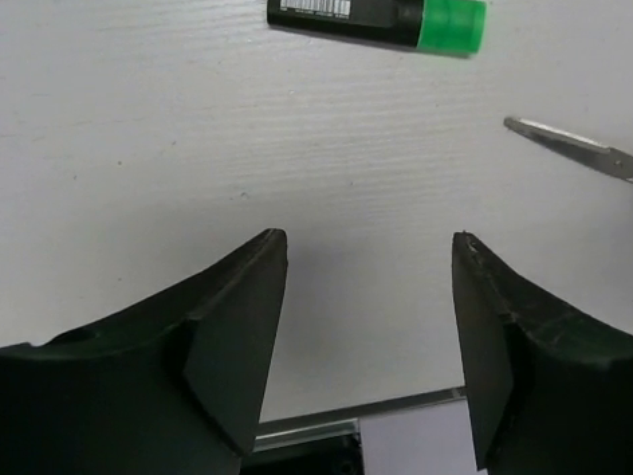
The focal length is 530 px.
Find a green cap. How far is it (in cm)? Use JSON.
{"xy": [453, 20], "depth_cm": 25.4}
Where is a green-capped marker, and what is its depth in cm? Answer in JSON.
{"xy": [382, 14], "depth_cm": 24.9}
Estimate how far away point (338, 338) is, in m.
0.296
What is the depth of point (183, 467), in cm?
8.0
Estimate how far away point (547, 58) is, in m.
0.282
